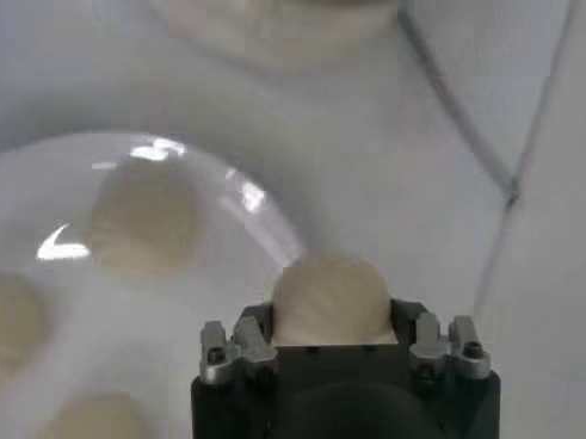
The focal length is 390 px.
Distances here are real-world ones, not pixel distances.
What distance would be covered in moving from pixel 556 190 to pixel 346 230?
0.224 meters

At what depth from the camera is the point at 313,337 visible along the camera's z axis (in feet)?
0.692

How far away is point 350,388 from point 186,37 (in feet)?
0.978

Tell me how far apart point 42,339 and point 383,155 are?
0.310 m

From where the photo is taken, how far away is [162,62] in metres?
0.320

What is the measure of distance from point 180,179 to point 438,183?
0.236 metres

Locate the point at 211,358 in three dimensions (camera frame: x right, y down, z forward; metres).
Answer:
(-0.031, 0.054, 0.153)

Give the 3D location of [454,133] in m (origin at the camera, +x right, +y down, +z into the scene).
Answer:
(0.159, -0.085, 0.377)

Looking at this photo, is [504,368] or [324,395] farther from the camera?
[504,368]

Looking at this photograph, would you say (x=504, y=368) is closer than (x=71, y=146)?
No

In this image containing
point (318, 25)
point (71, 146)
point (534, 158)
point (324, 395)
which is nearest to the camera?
point (324, 395)

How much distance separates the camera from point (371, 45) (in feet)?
1.175

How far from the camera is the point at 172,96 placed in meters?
0.322

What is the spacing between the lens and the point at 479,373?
14.2cm

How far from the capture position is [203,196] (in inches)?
12.52

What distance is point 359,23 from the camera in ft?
1.168

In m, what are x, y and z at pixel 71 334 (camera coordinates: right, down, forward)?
(-0.163, 0.085, 0.300)

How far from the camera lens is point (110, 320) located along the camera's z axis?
1.006 feet

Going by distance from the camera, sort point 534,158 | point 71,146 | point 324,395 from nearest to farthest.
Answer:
point 324,395 → point 71,146 → point 534,158

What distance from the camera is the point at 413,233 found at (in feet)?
1.206

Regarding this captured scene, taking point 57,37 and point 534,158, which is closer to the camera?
point 57,37

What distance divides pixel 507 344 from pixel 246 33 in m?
0.367

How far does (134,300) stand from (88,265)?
4.1 centimetres
